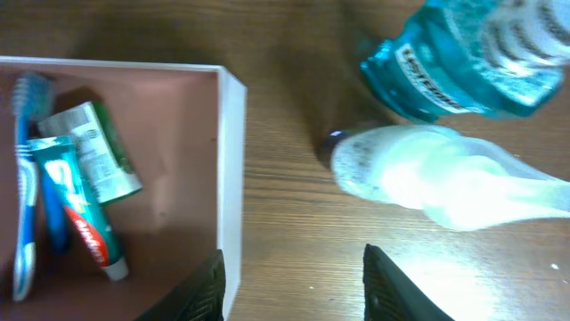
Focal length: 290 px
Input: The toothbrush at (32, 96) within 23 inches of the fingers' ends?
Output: Yes.
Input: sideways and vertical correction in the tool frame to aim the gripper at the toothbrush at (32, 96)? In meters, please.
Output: 0.199 meters to the left, 0.023 meters up.
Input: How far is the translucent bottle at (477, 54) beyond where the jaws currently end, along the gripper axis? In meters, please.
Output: 0.064 meters.
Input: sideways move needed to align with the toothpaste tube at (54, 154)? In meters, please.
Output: 0.174 meters to the left.
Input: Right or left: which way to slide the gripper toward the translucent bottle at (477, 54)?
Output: Right.
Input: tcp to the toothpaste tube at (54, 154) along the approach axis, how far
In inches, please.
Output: 5.0 inches.
